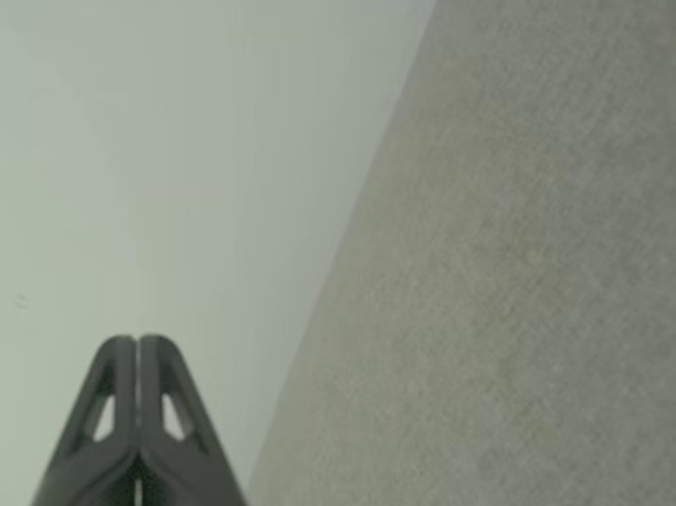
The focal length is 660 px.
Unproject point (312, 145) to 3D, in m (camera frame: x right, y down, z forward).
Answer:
(-0.025, -0.097, 0.621)

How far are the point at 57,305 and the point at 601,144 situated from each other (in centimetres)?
56.5

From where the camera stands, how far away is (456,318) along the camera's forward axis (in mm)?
289

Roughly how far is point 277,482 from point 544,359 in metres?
0.278

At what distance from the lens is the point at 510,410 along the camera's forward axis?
0.810ft

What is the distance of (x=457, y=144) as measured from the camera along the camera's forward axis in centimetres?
31.7

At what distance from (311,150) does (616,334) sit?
0.439m

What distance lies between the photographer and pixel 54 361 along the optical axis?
68.9 cm

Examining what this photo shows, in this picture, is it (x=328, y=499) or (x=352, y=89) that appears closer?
(x=328, y=499)

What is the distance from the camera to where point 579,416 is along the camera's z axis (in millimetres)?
217

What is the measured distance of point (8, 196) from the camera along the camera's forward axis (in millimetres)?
582

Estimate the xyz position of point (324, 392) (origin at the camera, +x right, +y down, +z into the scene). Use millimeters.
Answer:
(-8, 85, 412)

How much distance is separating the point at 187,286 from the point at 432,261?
401 millimetres

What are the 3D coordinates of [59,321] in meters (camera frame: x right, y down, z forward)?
(-0.295, 0.071, 0.664)

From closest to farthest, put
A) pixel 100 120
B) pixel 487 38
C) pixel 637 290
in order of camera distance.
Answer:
1. pixel 637 290
2. pixel 487 38
3. pixel 100 120

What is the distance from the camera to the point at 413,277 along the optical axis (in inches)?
13.08

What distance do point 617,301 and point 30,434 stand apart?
0.724 metres

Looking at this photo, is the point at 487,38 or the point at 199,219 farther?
the point at 199,219

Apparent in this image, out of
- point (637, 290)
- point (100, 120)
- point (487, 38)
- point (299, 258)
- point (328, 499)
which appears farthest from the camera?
point (299, 258)

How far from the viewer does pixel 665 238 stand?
203 mm

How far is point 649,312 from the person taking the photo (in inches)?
8.00

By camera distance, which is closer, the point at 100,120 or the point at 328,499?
the point at 328,499

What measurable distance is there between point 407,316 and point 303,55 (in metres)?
0.322
